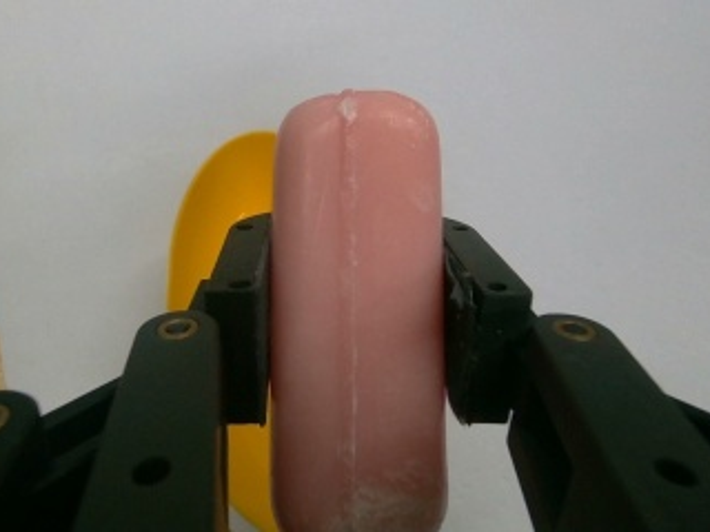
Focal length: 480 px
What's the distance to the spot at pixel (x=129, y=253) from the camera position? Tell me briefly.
Maybe 0.198 m.
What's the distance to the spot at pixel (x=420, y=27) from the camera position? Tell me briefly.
Maybe 0.259 m.
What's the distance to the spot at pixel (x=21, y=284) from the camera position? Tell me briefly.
Maybe 0.187 m.
